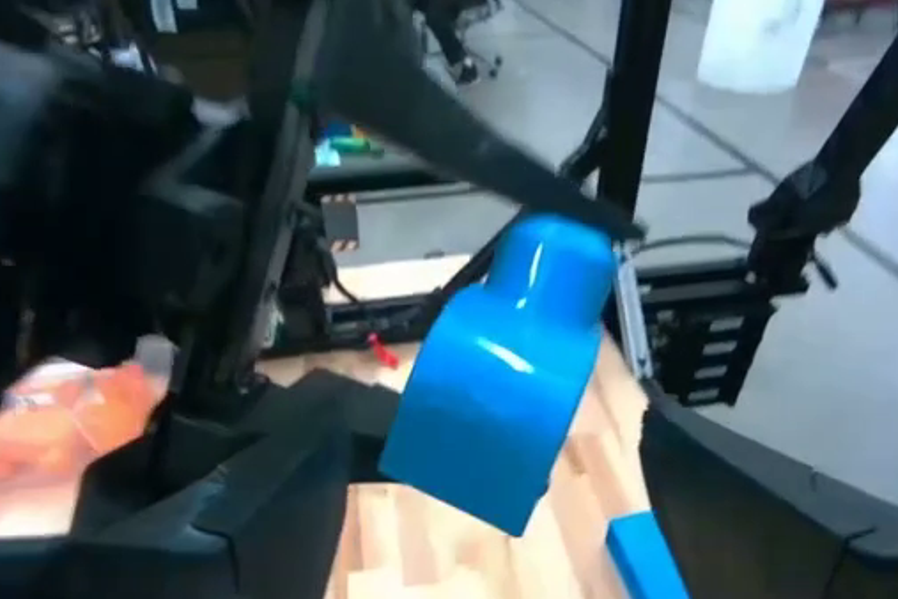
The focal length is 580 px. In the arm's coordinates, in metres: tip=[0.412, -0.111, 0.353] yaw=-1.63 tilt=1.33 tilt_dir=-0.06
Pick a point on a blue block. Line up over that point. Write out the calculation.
Blue block: pixel (509, 350)
Going straight down, the gripper lands at: (499, 421)
Offset right in the image: about 0.002 m
Offset up in the image: about 0.005 m
Image right, in the arm's axes = (cos(yaw), sin(yaw)) = (cos(-1.63), sin(-1.63)) = (-0.059, -0.998)
Image up, in the arm's axes = (-sin(yaw), cos(yaw)) = (0.998, -0.059)
Move = offset right * image right + offset up * image up = 0.002 * (-0.059, -0.998) + 0.005 * (0.998, -0.059) = (0.005, -0.002) m
New position = tip + move = (0.412, -0.111) + (0.005, -0.002) = (0.417, -0.113) m
Length of the move = sqrt(0.005^2 + (-0.002)^2) = 0.005 m
Lined up to begin with (within 0.02 m)? 0.005 < 0.02, so yes
